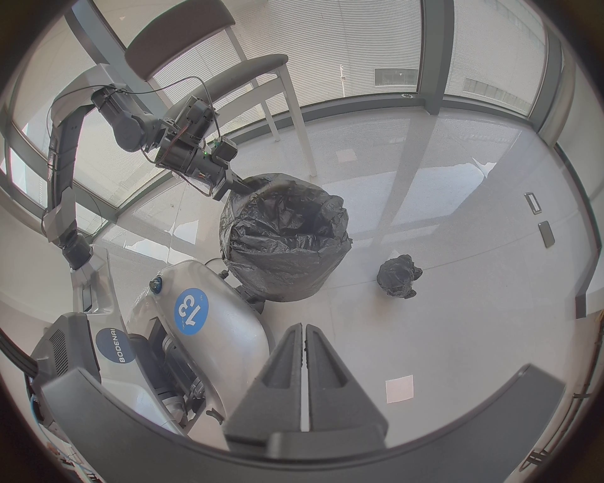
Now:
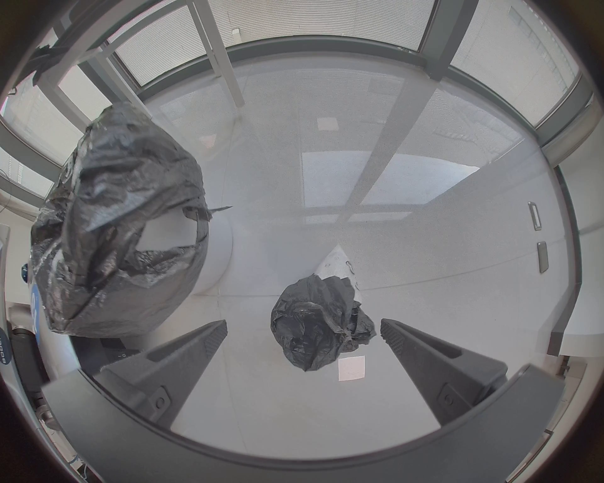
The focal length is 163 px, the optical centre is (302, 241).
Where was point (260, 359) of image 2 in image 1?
[359, 323]
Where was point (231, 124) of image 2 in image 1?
[309, 181]
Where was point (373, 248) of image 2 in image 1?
[413, 248]
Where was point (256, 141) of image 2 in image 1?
[332, 194]
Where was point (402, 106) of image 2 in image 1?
[415, 152]
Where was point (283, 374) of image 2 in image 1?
[374, 330]
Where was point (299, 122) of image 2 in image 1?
[355, 179]
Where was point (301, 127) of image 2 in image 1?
[357, 182]
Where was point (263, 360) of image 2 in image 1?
[361, 323]
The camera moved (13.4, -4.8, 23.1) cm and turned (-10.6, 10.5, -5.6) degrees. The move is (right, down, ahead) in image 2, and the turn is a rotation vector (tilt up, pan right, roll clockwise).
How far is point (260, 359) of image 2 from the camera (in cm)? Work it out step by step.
Same point in image 1: (359, 323)
Lens distortion: too large to triangulate
Depth by eye ~ 24.1 cm
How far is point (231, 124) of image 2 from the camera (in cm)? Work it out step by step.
Same point in image 1: (309, 181)
Lens distortion: too large to triangulate
Depth by eye ~ 35.2 cm
